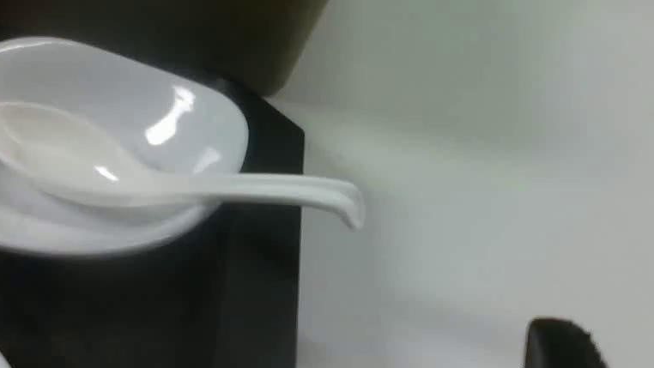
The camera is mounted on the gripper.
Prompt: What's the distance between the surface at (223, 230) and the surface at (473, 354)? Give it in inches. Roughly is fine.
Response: 4in

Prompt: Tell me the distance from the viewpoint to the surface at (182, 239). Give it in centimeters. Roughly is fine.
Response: 32cm

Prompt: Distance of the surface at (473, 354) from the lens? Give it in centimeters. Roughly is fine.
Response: 31cm

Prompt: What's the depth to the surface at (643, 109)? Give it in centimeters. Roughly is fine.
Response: 51cm

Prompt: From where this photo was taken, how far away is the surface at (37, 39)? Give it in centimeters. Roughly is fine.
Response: 35cm

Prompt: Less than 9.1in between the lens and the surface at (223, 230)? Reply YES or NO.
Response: NO

